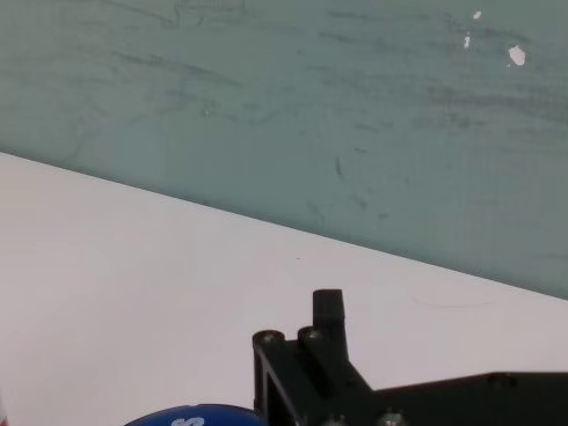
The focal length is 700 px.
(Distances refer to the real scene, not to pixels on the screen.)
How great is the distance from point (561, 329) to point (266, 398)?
0.24m

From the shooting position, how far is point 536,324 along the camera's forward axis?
34.3cm

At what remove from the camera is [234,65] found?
1.481ft

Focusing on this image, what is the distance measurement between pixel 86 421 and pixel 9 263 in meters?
0.18

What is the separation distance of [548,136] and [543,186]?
2.7 centimetres

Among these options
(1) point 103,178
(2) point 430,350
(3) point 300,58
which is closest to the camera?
(2) point 430,350

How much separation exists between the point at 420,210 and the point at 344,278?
0.06 metres

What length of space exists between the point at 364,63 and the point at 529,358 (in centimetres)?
18.0

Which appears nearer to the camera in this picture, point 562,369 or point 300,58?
point 562,369

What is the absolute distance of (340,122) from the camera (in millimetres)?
416

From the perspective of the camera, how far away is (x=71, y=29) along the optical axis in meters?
0.54

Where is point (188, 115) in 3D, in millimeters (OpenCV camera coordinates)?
(-67, -69, 494)

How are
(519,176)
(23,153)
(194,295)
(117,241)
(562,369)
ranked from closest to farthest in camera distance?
(562,369)
(519,176)
(194,295)
(117,241)
(23,153)

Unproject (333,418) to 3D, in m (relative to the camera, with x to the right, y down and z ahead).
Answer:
(0.008, 0.032, 0.110)

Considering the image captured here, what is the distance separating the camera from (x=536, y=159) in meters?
0.35

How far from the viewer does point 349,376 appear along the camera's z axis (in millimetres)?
126

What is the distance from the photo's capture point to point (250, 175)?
0.48m

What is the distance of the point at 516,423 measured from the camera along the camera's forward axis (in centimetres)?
11.0

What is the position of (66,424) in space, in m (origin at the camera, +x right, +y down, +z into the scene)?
(-0.090, 0.088, 0.299)

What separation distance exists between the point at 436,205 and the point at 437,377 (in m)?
0.12

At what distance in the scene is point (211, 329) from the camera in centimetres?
35.8

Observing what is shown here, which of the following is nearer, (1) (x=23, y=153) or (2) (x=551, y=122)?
(2) (x=551, y=122)

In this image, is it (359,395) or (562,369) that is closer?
(359,395)
